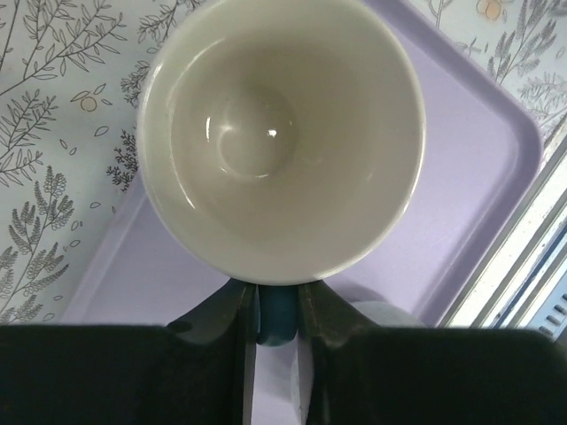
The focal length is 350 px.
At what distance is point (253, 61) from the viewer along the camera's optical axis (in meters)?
0.12

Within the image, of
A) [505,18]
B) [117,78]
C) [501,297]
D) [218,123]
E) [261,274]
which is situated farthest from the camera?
[501,297]

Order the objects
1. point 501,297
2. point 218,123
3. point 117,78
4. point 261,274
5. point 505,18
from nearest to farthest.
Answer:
point 261,274
point 218,123
point 117,78
point 505,18
point 501,297

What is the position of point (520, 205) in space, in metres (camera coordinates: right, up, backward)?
(0.173, 0.008, -0.251)

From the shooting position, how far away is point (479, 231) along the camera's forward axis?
24.4cm

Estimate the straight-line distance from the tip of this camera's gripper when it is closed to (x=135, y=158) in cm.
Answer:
9.9

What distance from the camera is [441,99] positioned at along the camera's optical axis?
0.21 m

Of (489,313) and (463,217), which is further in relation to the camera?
(489,313)

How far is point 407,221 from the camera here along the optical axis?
23.0cm

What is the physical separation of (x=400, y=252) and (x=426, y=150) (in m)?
0.07

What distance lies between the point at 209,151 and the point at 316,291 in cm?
6.9

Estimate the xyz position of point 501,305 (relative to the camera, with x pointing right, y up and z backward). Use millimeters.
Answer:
(172, -70, -270)

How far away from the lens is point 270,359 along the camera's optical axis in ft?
0.76

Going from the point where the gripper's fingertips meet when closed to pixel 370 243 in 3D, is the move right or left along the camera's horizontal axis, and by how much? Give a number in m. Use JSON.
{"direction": "right", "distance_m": 0.030}

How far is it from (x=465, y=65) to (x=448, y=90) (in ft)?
0.06

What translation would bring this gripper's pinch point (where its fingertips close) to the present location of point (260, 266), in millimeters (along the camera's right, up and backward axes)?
(-4, 4, 43)

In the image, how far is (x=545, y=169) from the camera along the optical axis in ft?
0.81

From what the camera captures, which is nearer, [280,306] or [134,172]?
[280,306]

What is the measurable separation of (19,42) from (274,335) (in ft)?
0.59

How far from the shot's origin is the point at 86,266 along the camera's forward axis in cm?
19.3

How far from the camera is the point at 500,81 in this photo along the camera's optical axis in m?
0.22

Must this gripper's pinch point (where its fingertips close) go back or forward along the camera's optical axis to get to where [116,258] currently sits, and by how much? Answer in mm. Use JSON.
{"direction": "forward", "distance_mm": 44}

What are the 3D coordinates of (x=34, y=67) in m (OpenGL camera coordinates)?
(-0.122, 0.072, -0.165)

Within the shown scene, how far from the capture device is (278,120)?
14.5cm

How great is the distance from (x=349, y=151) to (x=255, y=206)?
0.132 feet

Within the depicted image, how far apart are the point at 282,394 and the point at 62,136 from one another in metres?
0.21

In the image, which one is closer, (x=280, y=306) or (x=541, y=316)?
(x=280, y=306)
